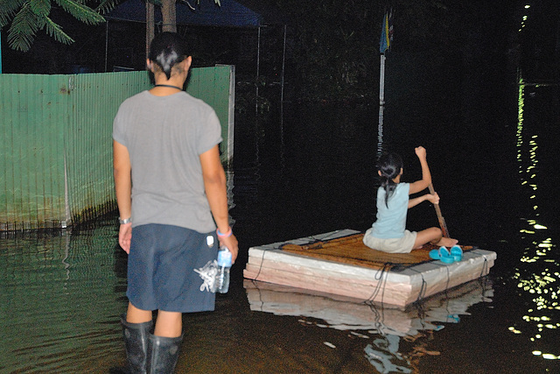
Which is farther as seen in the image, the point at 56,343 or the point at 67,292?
the point at 67,292

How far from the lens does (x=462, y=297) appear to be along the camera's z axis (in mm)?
6281

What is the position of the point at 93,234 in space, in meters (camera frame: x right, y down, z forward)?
(-2.00, 0.51, 8.26)

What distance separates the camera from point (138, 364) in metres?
4.28

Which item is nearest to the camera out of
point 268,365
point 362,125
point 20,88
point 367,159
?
point 268,365

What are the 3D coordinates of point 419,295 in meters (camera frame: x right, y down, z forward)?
(1.08, 0.84, 5.98)

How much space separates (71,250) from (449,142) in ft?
36.2

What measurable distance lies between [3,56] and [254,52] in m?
9.51

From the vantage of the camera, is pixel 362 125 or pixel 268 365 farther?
pixel 362 125

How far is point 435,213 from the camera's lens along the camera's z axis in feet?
32.6

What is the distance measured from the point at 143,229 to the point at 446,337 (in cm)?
248

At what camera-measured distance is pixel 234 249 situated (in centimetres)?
403

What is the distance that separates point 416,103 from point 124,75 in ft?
65.3

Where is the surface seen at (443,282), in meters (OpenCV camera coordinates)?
(1.32, 0.77, 6.22)

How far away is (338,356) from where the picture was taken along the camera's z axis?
4.96m

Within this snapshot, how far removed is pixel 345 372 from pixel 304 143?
11.9 m

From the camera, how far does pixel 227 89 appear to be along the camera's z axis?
1306 cm

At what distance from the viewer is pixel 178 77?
13.0 feet

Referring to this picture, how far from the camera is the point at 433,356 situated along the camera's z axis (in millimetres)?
5004

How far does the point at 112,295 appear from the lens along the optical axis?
6098mm

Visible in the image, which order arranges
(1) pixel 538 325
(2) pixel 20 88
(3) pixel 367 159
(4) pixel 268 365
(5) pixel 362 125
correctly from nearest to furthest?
(4) pixel 268 365 < (1) pixel 538 325 < (2) pixel 20 88 < (3) pixel 367 159 < (5) pixel 362 125

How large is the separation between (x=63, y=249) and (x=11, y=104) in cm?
161
